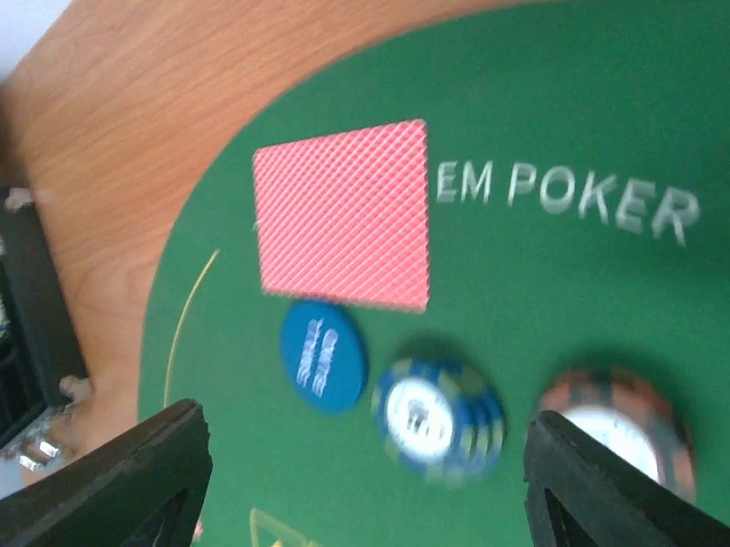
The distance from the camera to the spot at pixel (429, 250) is 6 inches.
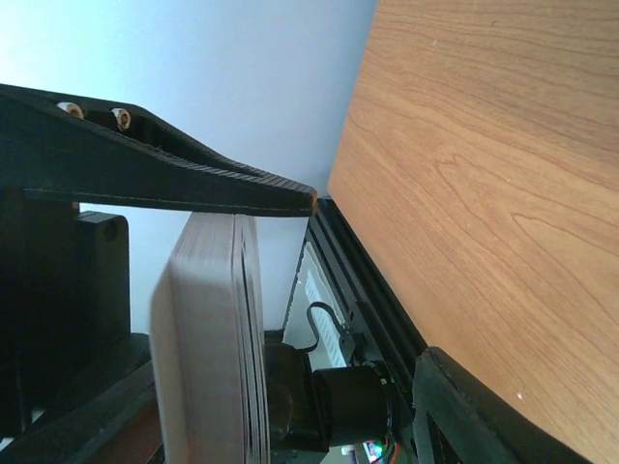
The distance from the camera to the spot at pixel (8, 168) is 3 inches.
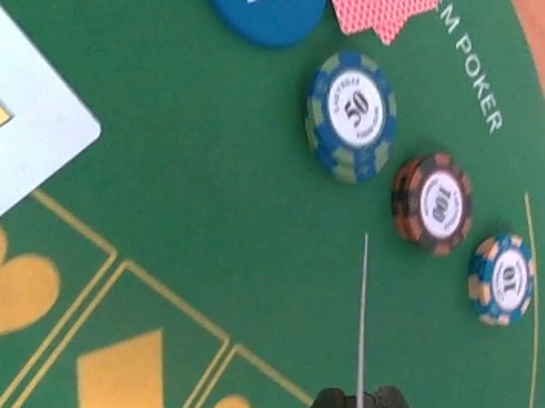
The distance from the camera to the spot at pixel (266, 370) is 8 inches.
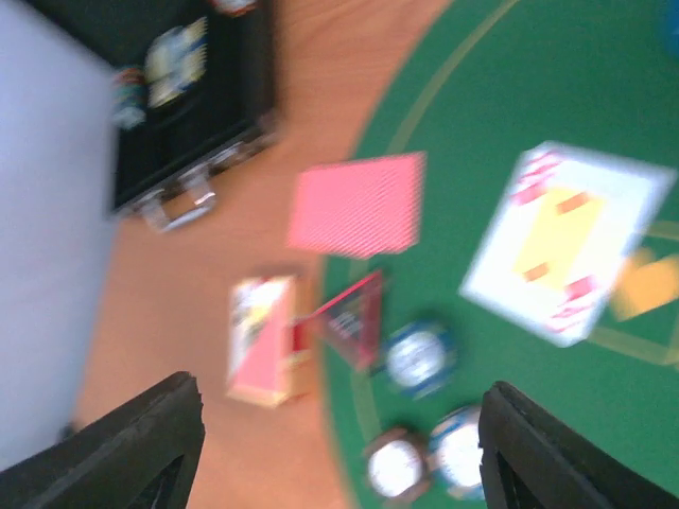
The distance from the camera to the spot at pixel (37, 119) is 21 inches.
